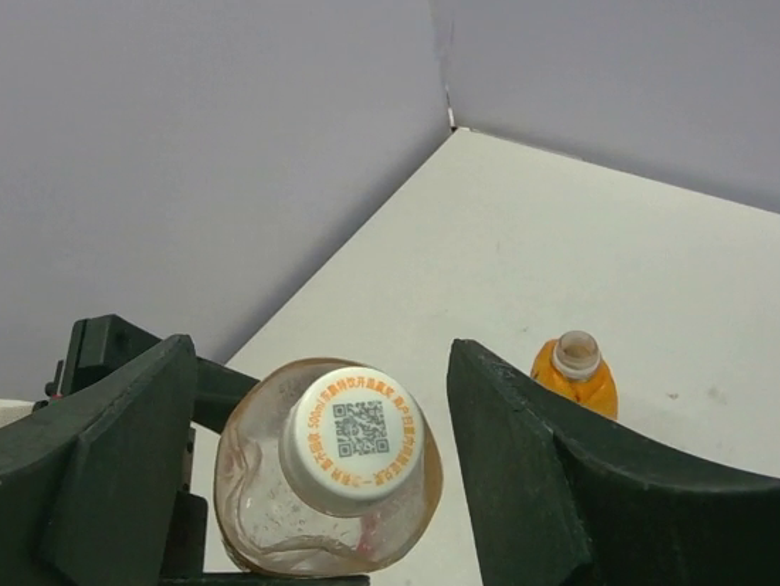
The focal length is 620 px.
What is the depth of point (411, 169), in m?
0.939
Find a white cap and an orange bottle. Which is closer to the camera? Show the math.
White cap: at (351, 447), depth ≈ 13.8 cm
Orange bottle: at (572, 372), depth ≈ 43.1 cm
Comparison: 13.8 < 43.1
Answer: white cap
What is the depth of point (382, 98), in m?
0.833
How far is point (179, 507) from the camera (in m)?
0.265
